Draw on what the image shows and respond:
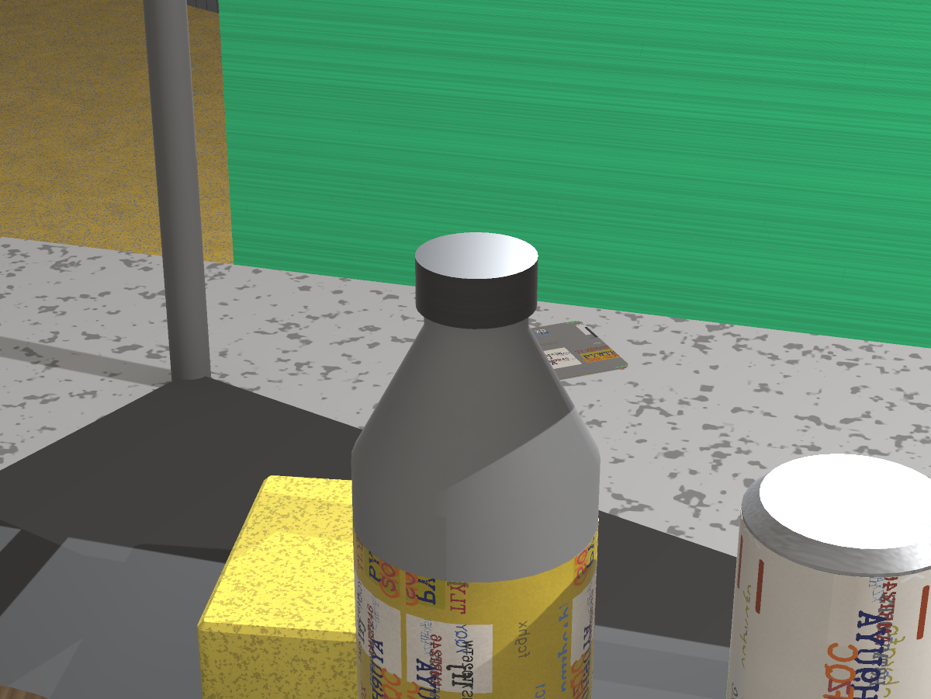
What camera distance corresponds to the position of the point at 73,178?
343.5cm

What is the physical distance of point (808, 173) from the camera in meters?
1.147

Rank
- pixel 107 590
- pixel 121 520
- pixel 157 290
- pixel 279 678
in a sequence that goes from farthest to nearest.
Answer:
1. pixel 157 290
2. pixel 121 520
3. pixel 107 590
4. pixel 279 678

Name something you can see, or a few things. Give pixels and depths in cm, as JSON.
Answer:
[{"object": "bottle", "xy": [475, 497], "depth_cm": 43.4}]

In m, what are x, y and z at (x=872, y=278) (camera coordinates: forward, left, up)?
(1.163, -0.262, 0.046)

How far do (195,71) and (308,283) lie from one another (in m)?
3.276

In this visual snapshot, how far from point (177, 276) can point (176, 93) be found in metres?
0.080

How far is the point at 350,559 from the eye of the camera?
1.914 ft

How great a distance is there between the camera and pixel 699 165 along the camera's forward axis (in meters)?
1.166

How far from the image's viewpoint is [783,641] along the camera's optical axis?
16.61 inches

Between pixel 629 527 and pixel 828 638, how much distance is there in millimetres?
262

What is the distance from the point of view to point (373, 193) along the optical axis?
124.2 cm

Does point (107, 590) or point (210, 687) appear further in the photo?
point (107, 590)

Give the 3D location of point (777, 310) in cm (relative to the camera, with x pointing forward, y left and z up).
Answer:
(119.1, -20.6, 2.6)

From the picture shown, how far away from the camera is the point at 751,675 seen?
435 millimetres

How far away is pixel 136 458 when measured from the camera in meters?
0.724

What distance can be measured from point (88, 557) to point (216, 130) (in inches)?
122.17

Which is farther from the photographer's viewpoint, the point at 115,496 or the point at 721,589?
the point at 115,496
